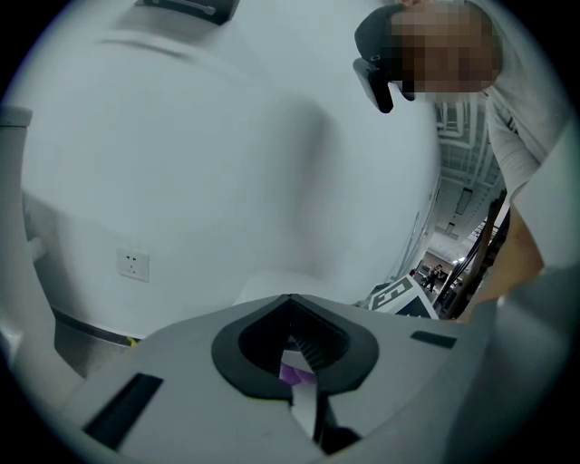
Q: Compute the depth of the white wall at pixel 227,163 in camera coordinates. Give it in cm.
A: 25.4cm
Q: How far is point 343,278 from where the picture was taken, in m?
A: 0.706m
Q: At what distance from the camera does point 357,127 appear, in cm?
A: 37.6cm
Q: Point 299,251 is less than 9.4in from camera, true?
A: nope
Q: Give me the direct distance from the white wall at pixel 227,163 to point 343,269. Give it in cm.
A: 68.0cm
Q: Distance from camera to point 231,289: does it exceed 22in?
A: nope
